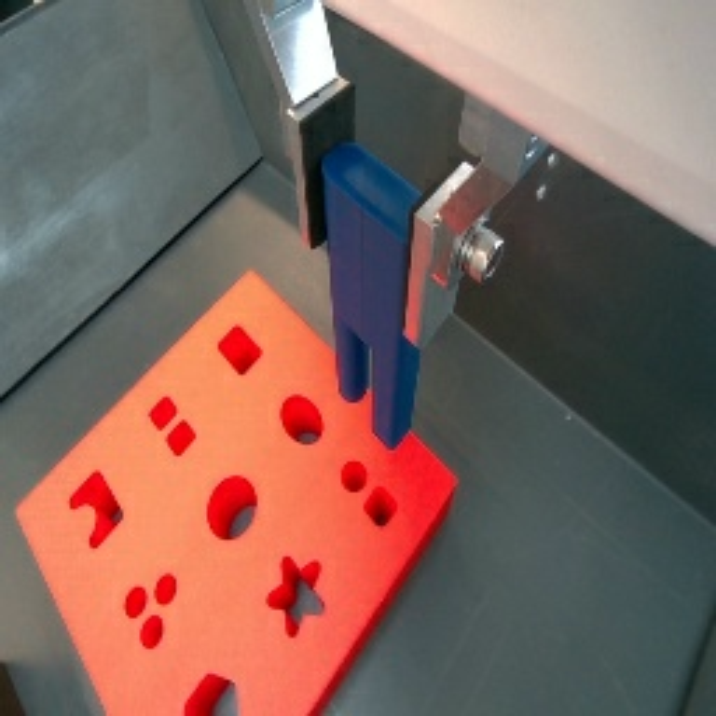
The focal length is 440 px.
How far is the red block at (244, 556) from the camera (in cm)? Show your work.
True size ≈ 23.0 cm
Edges: (106, 418), (349, 661)
Apparent size = √((349 - 106)² + (661 - 418)²) = 344 px
Depth = focal length · true size / apparent size = 440 · 23.0 / 344 = 29.4 cm
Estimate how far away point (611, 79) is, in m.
0.060
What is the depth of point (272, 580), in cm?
28.2
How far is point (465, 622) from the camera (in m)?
0.309
